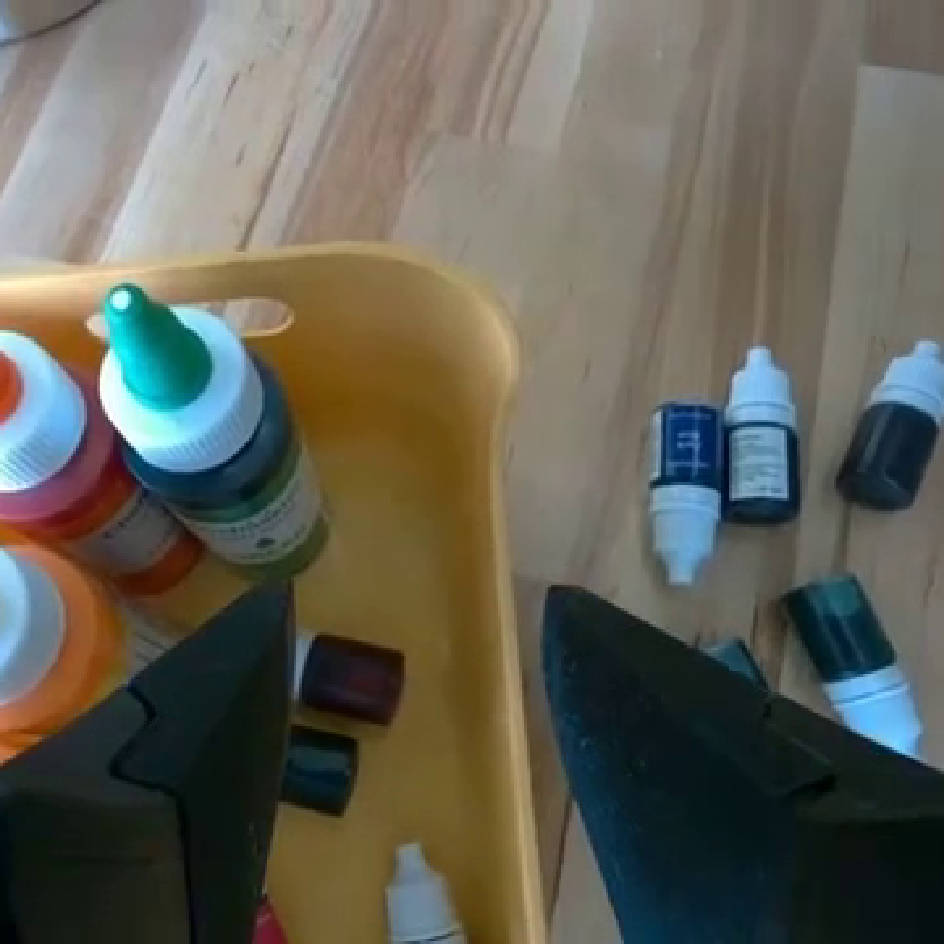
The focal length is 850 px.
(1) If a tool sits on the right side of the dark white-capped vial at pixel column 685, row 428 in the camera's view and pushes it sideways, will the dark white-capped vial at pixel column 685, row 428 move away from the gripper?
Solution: no
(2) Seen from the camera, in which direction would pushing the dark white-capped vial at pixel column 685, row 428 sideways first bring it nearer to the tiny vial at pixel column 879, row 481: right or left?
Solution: right
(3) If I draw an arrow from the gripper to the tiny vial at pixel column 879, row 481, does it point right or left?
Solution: right
